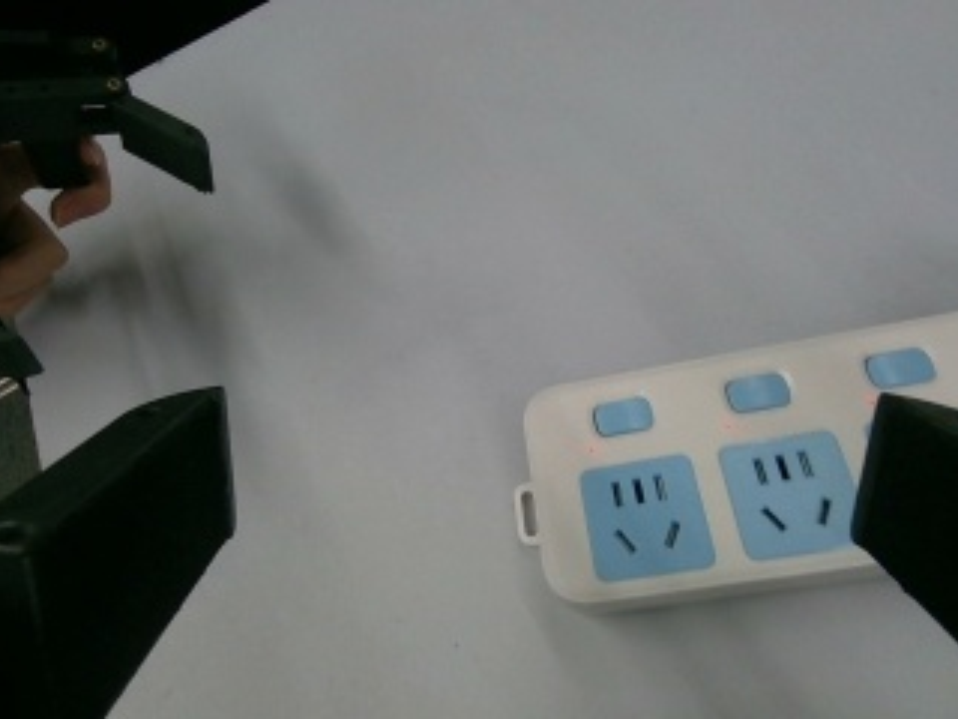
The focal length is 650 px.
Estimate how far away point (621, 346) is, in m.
0.252
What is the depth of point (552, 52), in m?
0.342
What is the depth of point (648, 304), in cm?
25.8
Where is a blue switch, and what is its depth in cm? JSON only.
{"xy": [624, 417], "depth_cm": 20.7}
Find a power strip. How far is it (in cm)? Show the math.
Position in the image: (684, 501)
Endpoints: (793, 345), (836, 578)
Size in pixels = √((836 - 793)² + (578 - 345)²) = 237 px
True size ≈ 7.1 cm
Distance from the camera = focal length × true size / size in pixels = 650 × 7.1 / 237 = 19.5 cm
